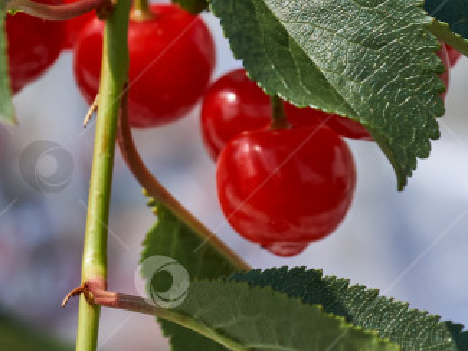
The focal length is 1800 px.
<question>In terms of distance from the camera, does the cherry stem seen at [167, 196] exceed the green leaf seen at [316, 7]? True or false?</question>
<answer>True.</answer>
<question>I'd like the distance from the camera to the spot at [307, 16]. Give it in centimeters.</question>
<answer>20.7 centimeters.</answer>
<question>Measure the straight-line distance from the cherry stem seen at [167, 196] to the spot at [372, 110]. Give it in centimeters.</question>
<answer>5.3 centimeters.</answer>
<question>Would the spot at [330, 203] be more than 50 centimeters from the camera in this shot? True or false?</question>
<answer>False.</answer>
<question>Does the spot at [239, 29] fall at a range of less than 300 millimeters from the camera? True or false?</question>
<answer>True.</answer>
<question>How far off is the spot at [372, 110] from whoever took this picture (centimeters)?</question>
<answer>20.1 centimeters.</answer>
